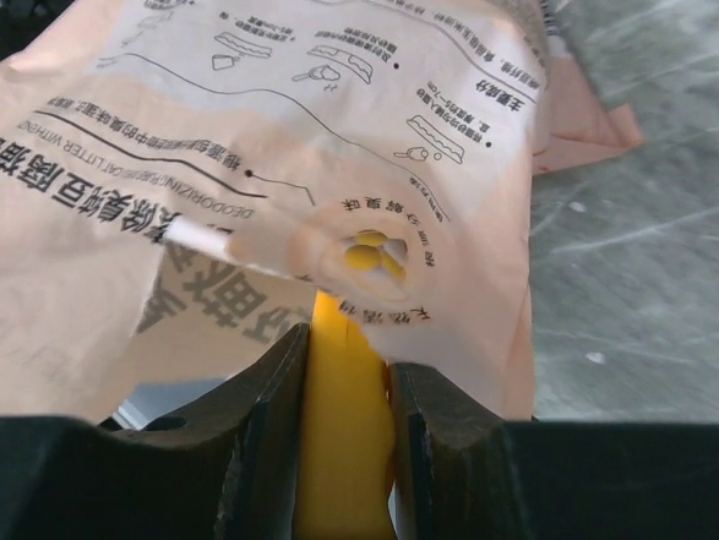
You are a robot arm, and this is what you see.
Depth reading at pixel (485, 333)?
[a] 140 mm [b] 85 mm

a

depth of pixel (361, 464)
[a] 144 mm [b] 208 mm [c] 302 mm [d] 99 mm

d

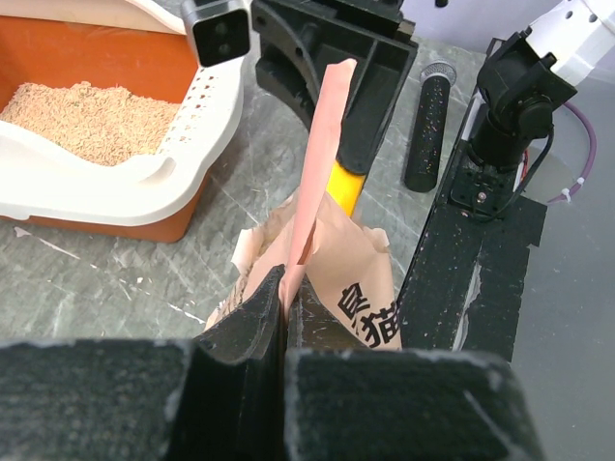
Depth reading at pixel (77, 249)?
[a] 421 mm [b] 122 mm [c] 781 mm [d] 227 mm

a

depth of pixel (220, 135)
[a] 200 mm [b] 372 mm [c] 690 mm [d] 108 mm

b

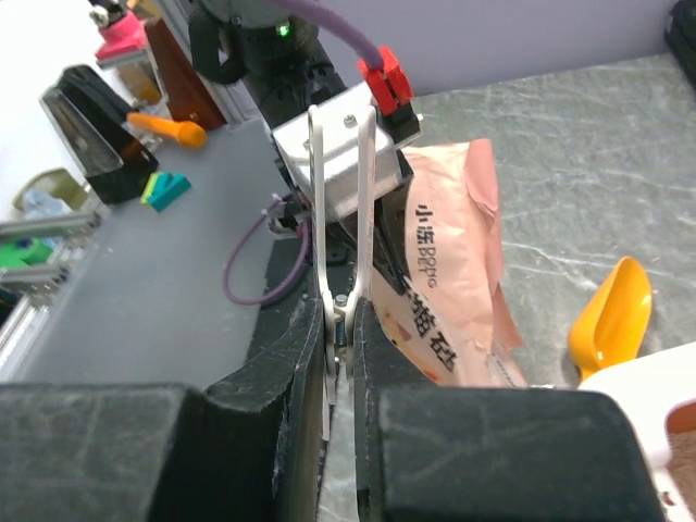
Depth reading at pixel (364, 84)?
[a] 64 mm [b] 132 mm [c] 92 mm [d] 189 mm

d

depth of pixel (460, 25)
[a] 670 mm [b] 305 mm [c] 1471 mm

a

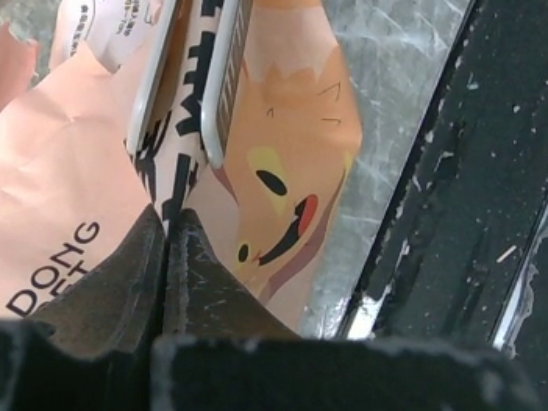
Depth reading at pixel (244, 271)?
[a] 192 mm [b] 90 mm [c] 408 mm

a

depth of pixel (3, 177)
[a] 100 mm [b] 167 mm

b

